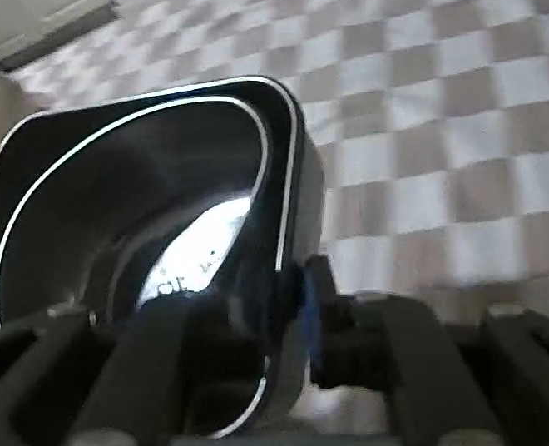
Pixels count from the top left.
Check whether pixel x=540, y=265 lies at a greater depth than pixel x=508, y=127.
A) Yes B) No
B) No
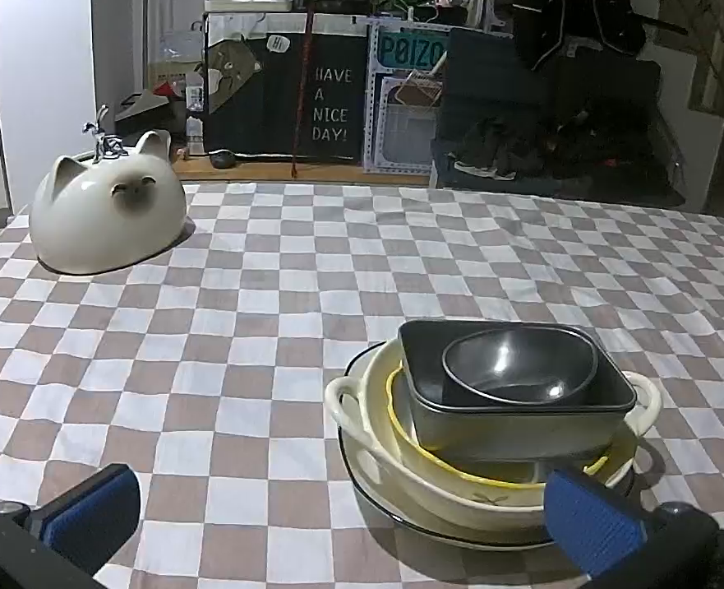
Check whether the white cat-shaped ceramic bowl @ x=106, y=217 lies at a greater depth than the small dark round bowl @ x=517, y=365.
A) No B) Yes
B) Yes
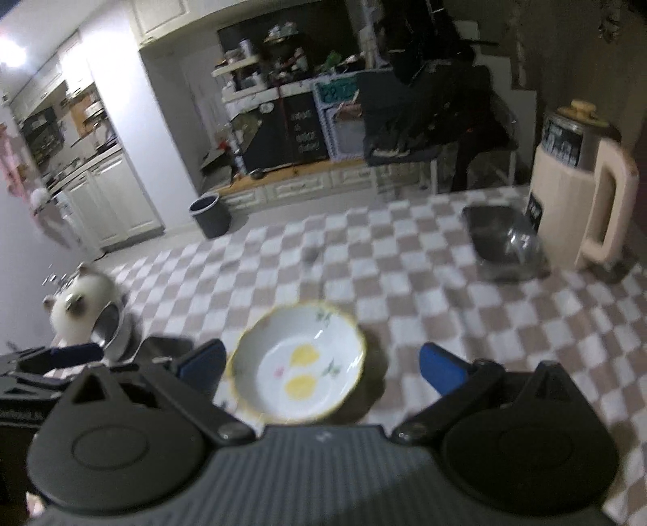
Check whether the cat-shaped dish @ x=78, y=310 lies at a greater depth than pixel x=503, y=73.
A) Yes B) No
B) No
